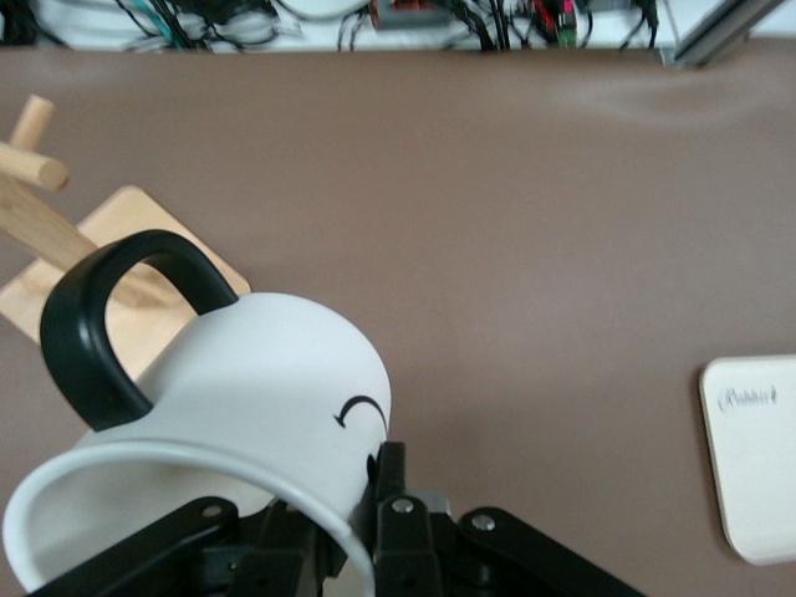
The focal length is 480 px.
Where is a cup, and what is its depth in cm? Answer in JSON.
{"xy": [264, 403], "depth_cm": 11.5}
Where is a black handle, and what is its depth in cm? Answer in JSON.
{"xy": [83, 366], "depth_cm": 9.7}
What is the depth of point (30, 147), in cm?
24.5
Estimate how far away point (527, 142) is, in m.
0.586
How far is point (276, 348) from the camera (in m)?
0.137
